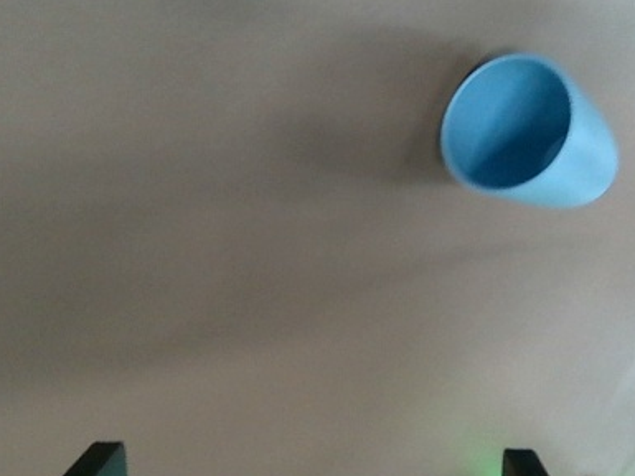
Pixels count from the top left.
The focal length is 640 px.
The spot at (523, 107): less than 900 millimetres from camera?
Yes
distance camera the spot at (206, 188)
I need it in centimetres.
30.4 centimetres
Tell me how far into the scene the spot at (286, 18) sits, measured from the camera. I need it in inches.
11.1 inches
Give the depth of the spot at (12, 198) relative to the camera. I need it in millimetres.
260 millimetres
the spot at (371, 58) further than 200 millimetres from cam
Yes
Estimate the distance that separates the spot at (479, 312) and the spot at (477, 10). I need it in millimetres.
237 millimetres
